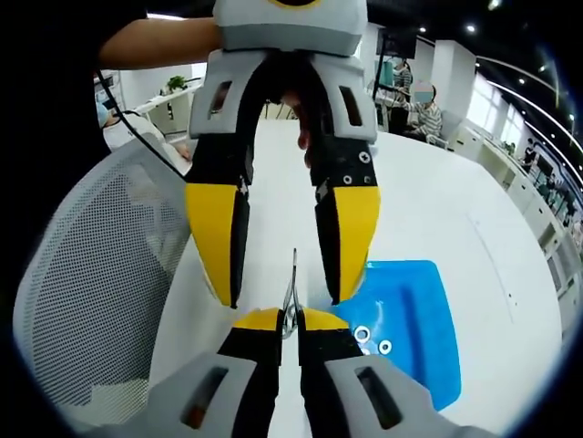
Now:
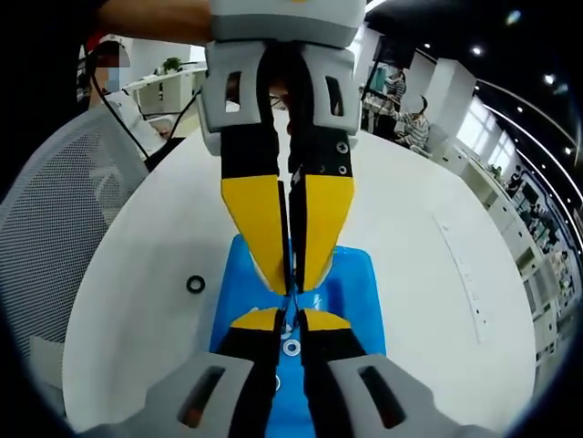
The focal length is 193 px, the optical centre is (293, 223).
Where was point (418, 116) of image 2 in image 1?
[430, 104]
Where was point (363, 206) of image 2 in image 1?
[412, 215]
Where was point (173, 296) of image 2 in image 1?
hidden
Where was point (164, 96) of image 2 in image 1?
[174, 115]
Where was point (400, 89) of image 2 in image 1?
[407, 79]
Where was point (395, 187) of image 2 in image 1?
[431, 190]
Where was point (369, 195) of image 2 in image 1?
[413, 203]
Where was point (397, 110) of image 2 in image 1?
[408, 101]
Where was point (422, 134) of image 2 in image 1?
[436, 122]
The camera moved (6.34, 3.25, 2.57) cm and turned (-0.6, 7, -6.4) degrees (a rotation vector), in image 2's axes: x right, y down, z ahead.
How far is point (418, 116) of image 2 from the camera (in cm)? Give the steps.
In image 1: (430, 104)
Lens distortion: too large to triangulate
Depth by eye: about 146.1 cm
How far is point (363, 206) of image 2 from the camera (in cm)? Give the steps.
In image 1: (412, 215)
Lens distortion: too large to triangulate
Depth by eye: about 30.8 cm
